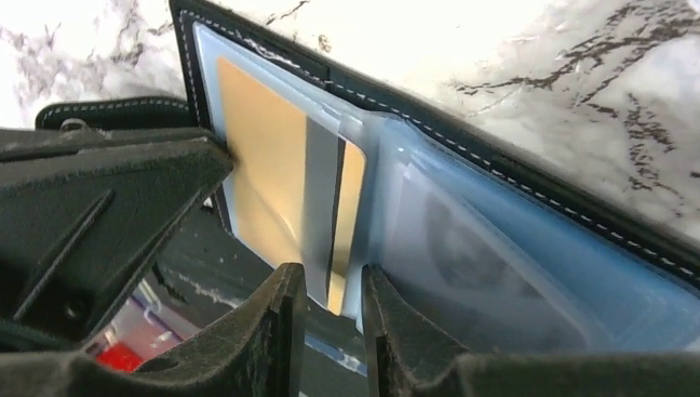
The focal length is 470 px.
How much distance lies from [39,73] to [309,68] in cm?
20.9

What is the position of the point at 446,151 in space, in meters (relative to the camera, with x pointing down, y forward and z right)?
(-0.010, 0.102, 0.021)

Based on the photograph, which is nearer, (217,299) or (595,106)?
(595,106)

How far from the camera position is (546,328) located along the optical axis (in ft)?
0.345

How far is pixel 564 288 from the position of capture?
0.098 meters

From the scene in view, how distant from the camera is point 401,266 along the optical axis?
5.08 inches

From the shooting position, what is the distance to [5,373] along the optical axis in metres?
0.033

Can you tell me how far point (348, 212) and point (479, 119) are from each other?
0.049 meters

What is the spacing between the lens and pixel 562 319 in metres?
0.101

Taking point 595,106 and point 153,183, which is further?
point 153,183

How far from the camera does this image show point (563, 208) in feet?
0.297

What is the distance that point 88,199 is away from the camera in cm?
13.8

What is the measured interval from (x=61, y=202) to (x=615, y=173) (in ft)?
0.466

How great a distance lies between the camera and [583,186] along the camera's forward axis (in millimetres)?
89

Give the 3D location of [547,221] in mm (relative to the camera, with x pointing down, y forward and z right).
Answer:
(5, 92, 39)

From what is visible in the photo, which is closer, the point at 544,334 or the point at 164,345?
the point at 544,334

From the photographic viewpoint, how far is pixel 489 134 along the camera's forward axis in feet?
0.316

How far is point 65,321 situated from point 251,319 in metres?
0.092

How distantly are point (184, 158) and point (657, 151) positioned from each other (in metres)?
0.121

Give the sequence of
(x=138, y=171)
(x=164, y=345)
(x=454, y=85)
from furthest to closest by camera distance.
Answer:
(x=164, y=345) > (x=138, y=171) > (x=454, y=85)

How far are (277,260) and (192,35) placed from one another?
85 millimetres

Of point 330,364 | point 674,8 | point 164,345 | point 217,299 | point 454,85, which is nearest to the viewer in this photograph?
point 674,8

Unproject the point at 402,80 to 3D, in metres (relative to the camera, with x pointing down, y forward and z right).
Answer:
(-0.025, 0.102, 0.011)
